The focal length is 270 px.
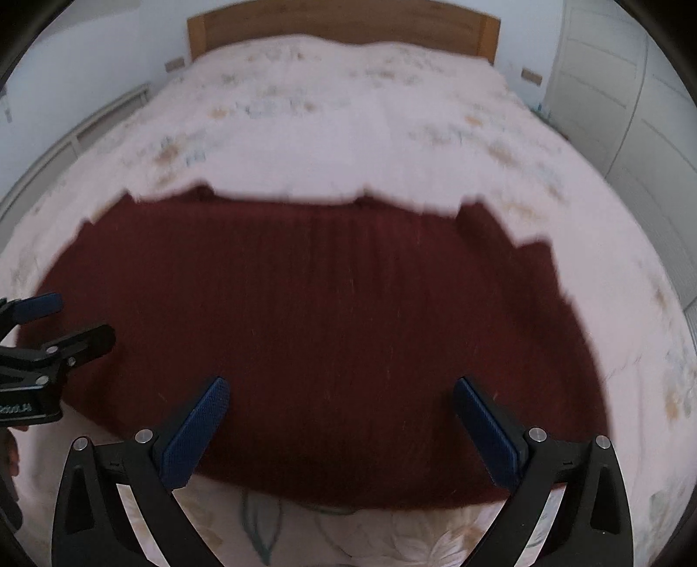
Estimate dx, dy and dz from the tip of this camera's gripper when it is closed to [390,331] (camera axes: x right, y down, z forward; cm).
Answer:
(2.6, -1.7, 2.7)

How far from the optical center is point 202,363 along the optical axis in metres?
0.133

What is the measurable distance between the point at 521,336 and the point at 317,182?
235 mm

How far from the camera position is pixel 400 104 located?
45.9 centimetres

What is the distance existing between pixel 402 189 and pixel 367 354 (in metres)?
0.189

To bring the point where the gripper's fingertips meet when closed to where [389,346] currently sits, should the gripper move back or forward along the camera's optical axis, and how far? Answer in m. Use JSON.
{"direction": "forward", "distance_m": 0.023}

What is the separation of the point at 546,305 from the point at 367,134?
12.86 inches

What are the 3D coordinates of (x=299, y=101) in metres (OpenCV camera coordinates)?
(-0.096, -0.421, 0.459)

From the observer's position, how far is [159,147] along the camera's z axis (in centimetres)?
36.2

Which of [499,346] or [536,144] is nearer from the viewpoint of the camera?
[499,346]

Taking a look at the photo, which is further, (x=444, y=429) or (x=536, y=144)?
(x=536, y=144)

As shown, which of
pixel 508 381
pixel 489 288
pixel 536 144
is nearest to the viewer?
pixel 508 381

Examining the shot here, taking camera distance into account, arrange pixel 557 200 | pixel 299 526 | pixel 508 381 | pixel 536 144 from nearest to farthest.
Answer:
1. pixel 299 526
2. pixel 508 381
3. pixel 557 200
4. pixel 536 144

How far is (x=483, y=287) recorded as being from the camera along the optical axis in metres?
0.174

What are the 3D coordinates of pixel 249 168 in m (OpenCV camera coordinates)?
(-0.113, -0.154, 0.281)

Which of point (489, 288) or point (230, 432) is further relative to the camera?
point (489, 288)

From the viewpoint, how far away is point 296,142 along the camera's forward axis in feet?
1.055

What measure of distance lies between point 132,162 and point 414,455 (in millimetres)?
593

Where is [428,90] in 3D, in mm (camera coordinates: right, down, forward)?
(246, -604, 581)

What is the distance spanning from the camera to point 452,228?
0.204 metres

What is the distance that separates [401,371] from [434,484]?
0.218 feet

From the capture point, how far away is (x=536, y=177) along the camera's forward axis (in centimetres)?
31.5

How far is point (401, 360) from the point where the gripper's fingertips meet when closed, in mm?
36

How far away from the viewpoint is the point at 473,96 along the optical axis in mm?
615

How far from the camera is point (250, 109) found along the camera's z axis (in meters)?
0.442

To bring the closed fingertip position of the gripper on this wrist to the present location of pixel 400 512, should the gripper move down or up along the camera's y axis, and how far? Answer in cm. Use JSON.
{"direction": "down", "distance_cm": 7.5}

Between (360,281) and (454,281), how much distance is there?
6.6 centimetres
